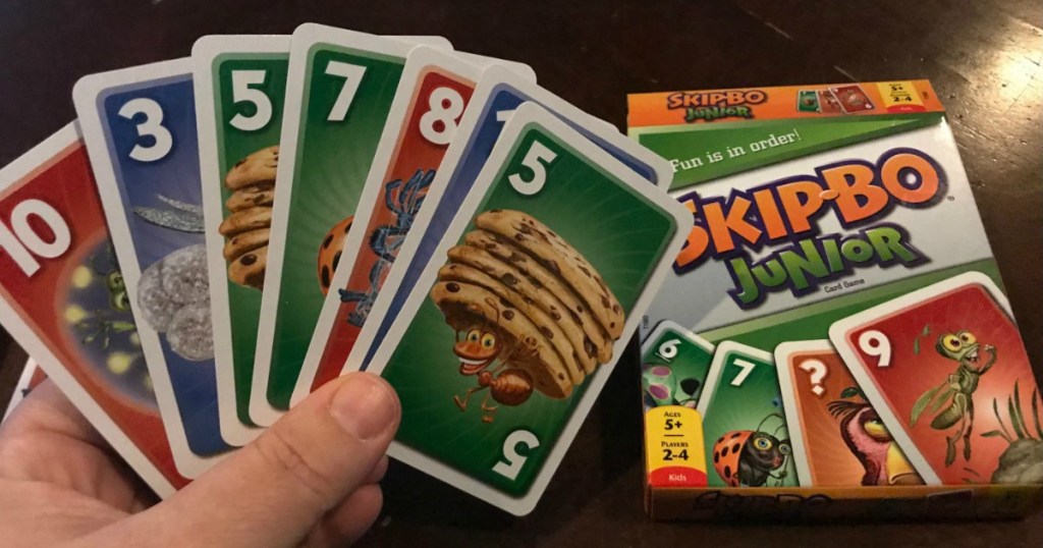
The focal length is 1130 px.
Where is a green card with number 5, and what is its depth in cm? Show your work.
Location: (526, 310)
Endpoints: (450, 482), (598, 148)
Apparent size = √((598 − 450)² + (482 − 148)²) = 365 px
Real size ≈ 8.7 cm
Distance = focal length × real size ÷ apparent size = 1130 × 8.7 ÷ 365 = 26.9 cm
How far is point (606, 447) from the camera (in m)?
0.294
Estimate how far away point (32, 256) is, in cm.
26.5
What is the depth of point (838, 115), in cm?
31.9
